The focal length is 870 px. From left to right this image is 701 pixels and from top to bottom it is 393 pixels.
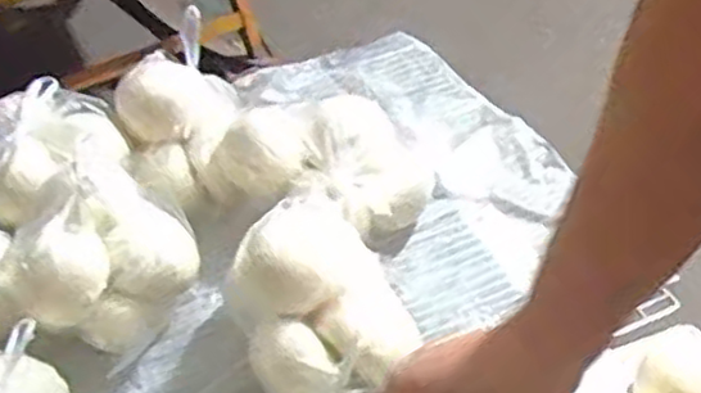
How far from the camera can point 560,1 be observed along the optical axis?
2.480 meters

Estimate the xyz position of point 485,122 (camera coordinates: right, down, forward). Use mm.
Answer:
(159, -87, 1029)

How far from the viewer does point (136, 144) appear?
92.8 centimetres

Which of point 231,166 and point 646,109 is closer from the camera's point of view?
point 646,109

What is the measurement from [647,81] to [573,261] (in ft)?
0.271

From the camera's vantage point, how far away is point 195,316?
2.773 ft

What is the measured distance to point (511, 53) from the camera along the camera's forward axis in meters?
2.421

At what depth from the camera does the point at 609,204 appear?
1.235ft

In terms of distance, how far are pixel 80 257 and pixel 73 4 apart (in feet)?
3.846

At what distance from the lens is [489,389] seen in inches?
15.65

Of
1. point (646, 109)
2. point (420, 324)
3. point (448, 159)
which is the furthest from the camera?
point (448, 159)

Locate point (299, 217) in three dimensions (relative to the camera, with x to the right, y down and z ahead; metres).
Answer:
(-0.043, 0.018, 0.738)

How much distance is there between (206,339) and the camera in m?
0.817

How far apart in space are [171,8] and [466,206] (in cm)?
169.2

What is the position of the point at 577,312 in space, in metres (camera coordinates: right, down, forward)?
(0.100, 0.051, 0.387)

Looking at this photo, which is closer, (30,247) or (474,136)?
(30,247)

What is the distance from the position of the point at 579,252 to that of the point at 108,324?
501 millimetres

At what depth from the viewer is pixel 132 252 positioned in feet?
2.514

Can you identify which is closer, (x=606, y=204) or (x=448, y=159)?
(x=606, y=204)

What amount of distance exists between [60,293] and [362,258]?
10.30 inches

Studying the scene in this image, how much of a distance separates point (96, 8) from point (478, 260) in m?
1.253

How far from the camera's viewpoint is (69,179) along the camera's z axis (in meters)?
0.794

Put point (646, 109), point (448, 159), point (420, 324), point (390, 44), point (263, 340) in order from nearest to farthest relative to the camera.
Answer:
point (646, 109) < point (263, 340) < point (420, 324) < point (448, 159) < point (390, 44)
